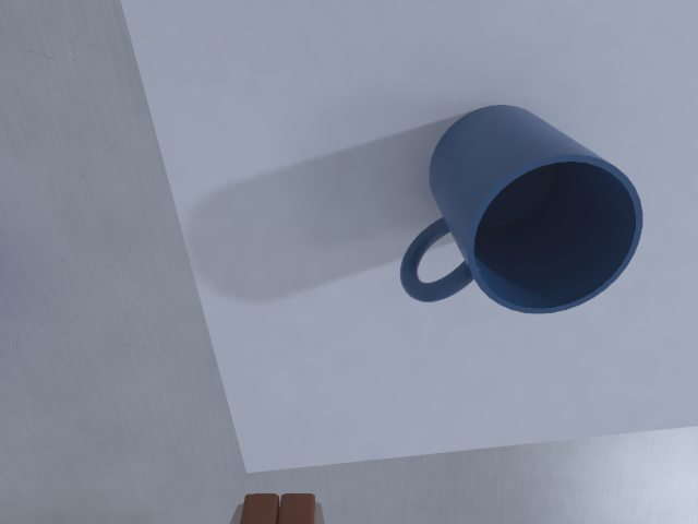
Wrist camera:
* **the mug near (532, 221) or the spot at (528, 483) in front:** the mug near (532, 221)
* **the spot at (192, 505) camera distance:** 44.6 cm
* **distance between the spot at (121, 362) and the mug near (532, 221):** 28.8 cm
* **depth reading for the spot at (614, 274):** 24.6 cm
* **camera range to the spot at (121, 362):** 37.7 cm
